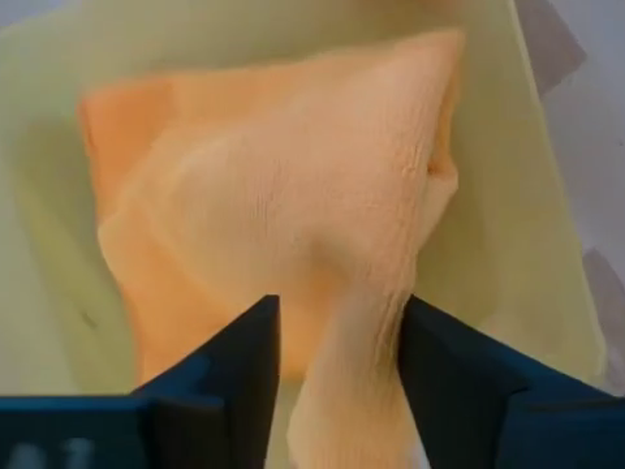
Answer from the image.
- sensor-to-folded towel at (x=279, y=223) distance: 5.6 inches
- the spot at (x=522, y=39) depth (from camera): 7.7 inches
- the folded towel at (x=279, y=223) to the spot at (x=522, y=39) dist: 5.7 inches
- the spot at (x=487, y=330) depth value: 8.3 inches
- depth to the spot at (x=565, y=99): 7.7 inches
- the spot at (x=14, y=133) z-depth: 8.7 inches
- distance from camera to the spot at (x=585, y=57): 7.6 inches
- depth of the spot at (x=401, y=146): 4.9 inches
